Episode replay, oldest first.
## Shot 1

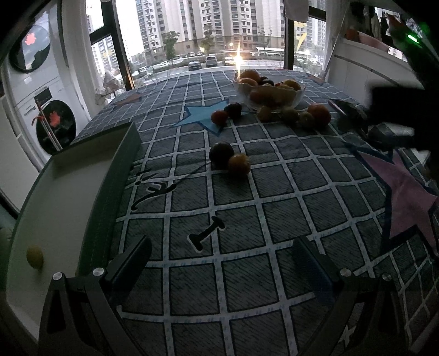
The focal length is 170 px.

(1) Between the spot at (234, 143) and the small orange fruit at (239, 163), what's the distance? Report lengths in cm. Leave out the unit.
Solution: 5.6
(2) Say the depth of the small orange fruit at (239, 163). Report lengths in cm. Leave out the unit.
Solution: 15.0
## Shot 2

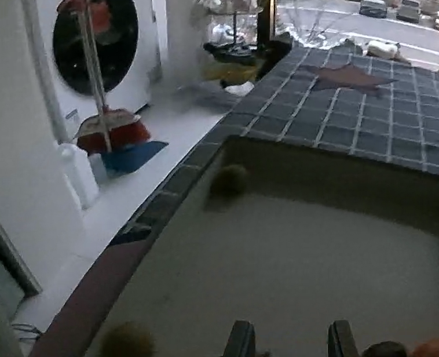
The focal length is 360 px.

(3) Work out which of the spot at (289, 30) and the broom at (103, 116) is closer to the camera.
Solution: broom at (103, 116)
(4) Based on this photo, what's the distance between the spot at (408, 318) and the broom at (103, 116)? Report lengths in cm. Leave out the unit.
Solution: 121.4
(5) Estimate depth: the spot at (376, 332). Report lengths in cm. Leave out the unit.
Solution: 18.5
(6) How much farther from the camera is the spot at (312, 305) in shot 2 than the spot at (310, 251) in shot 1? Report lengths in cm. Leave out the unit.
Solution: 12.4
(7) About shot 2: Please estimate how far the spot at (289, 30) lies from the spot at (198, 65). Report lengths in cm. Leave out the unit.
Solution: 53.2
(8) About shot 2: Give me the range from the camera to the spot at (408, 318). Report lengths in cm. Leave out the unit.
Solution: 18.9
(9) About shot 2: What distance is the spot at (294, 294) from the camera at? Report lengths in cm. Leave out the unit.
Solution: 21.6
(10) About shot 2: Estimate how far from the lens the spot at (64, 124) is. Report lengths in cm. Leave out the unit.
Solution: 127.7
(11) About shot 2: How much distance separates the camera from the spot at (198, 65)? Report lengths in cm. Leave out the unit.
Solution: 183.5
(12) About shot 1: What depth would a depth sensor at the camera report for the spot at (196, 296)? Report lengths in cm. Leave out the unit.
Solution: 9.5
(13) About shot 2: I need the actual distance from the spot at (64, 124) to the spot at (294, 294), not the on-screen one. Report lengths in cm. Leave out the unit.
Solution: 127.9
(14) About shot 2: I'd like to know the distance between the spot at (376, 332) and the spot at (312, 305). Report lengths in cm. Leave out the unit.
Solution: 4.4
